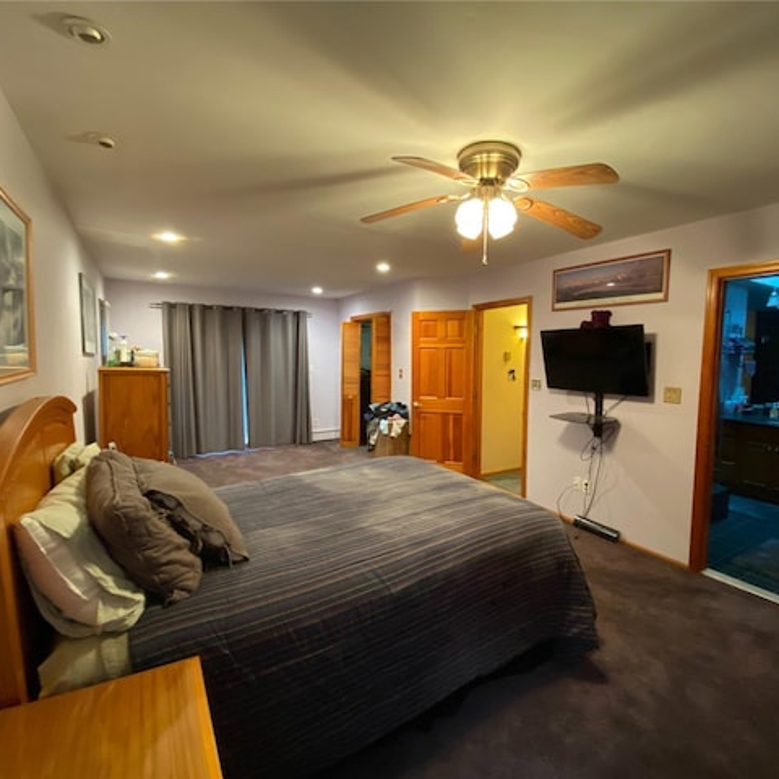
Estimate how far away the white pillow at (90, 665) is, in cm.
118.1
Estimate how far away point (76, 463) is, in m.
1.688
